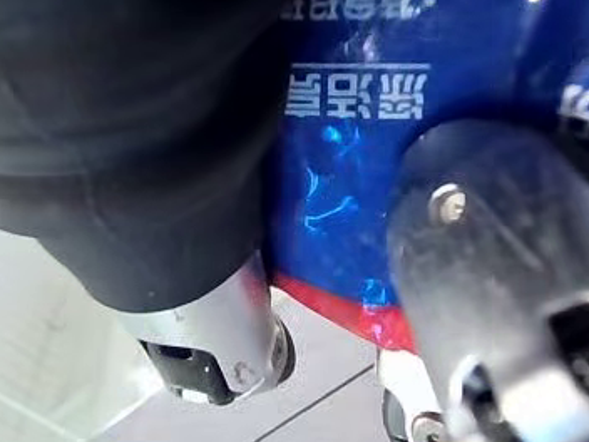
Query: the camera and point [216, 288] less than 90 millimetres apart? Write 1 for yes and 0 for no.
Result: 0
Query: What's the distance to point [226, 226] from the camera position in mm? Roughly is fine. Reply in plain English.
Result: Roughly 95 millimetres from the viewpoint.
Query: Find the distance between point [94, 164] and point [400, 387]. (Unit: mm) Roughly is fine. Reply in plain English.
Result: Straight line: 86 millimetres.
